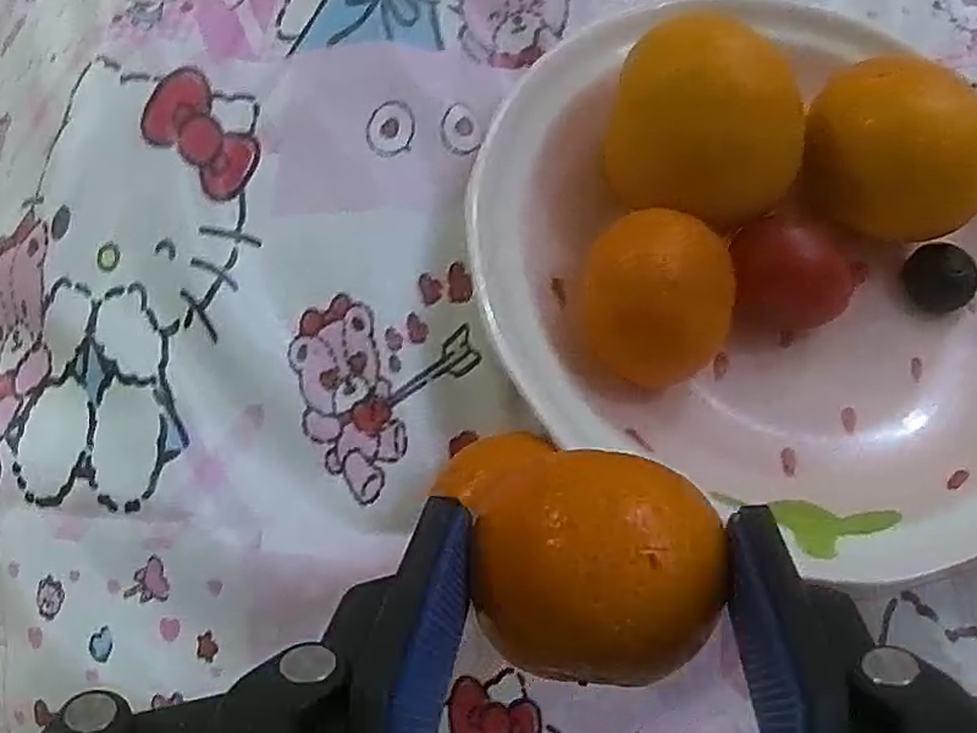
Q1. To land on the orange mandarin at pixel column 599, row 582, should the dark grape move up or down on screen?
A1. down

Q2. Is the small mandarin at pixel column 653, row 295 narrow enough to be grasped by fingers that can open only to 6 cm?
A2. Yes.

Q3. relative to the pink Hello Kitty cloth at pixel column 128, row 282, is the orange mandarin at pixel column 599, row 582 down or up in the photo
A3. down

